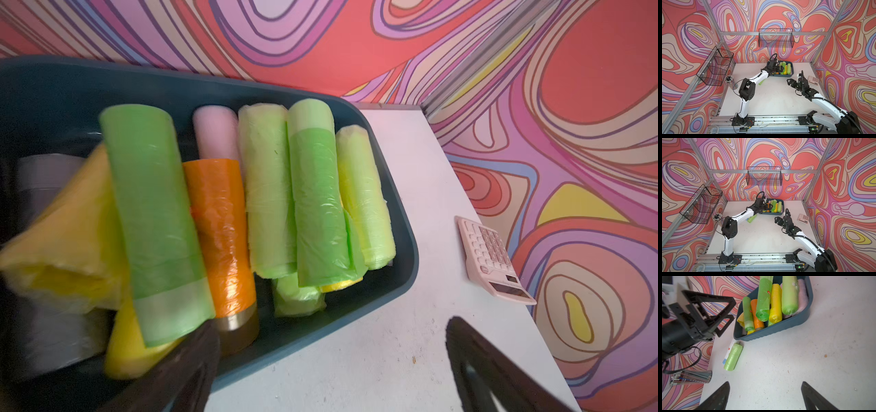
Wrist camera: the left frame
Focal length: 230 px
Measured against the orange roll at (221,230) and the yellow roll at (71,242), the gripper tips sit closer to the orange roll.
